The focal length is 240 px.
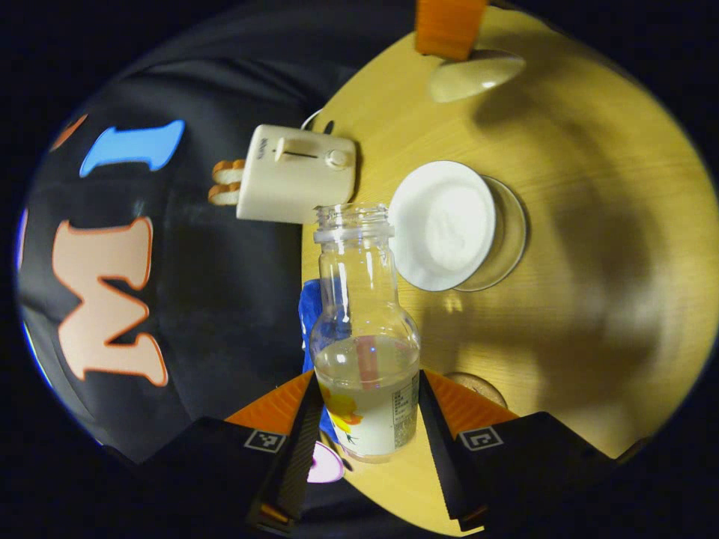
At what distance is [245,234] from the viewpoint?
448 millimetres

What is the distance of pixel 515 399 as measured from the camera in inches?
4.85

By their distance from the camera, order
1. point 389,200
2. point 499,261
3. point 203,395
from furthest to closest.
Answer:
1. point 203,395
2. point 389,200
3. point 499,261

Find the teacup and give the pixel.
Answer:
(449, 224)

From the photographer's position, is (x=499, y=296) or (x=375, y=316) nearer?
(x=375, y=316)

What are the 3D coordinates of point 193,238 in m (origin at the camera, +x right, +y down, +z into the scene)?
(-0.326, -0.070, 0.385)

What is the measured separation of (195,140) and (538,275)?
2.004ft

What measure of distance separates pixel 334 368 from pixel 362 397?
0.020 m

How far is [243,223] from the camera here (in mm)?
444

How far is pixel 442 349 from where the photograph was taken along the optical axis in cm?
18.8

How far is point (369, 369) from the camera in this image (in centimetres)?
9.3

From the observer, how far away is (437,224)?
0.490 feet

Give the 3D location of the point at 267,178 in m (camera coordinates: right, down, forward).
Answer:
(-0.112, -0.125, 0.257)

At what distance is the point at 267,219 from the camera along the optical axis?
0.387m

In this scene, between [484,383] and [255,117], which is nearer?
[484,383]

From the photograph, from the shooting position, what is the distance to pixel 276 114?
1.520 ft

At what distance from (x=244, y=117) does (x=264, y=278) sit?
1.463 ft

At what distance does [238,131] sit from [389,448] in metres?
0.637
